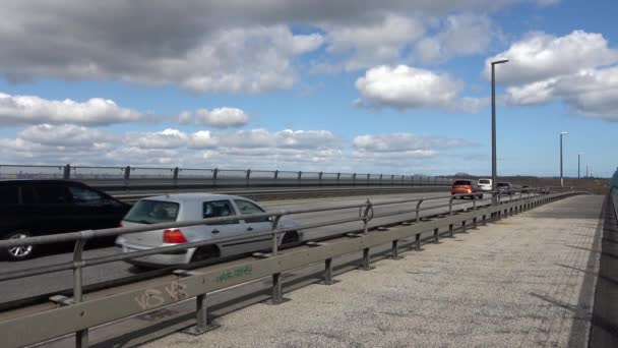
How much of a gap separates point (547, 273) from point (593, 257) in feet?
9.08

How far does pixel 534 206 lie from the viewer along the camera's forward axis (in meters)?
31.3

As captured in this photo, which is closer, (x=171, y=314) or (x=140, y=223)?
(x=171, y=314)

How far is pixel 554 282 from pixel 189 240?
229 inches

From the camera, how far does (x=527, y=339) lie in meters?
5.71

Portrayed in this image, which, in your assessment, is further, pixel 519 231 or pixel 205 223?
pixel 519 231

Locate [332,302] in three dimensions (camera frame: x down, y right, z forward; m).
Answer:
(1.68, 0.31, 7.18)

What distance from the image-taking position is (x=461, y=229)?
16328 mm

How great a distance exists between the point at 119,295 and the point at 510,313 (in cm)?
458

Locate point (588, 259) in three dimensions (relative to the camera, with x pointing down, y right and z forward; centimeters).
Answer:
(175, 570, 1122)

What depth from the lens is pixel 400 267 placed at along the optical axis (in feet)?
32.6

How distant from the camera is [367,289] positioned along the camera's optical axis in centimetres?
800

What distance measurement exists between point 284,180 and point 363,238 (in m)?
30.3

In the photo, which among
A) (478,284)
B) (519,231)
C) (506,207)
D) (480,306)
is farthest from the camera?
(506,207)

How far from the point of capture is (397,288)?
8.08 metres

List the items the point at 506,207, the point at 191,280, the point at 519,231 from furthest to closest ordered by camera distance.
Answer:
the point at 506,207 → the point at 519,231 → the point at 191,280

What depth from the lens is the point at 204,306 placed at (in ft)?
19.4

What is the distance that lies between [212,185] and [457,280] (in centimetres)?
2414

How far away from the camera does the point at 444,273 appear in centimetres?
938

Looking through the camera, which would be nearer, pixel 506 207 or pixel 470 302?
pixel 470 302

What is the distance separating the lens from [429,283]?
8.49 meters

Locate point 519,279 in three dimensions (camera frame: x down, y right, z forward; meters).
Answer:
(1.71, 3.42, 8.92)

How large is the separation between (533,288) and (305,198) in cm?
2729
